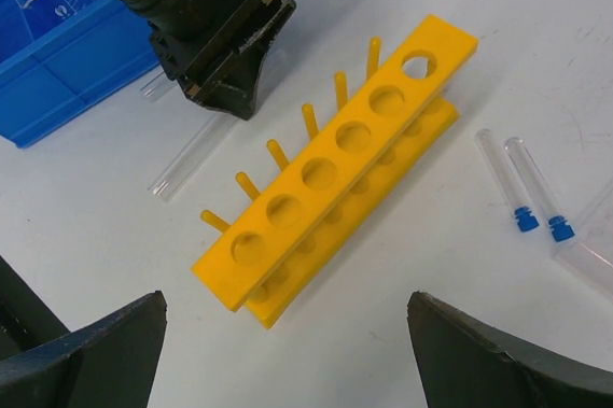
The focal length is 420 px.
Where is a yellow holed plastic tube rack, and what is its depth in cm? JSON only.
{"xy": [266, 256], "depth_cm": 25.9}
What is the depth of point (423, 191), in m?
0.34
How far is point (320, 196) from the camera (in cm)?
26.2
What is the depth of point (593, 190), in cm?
31.2
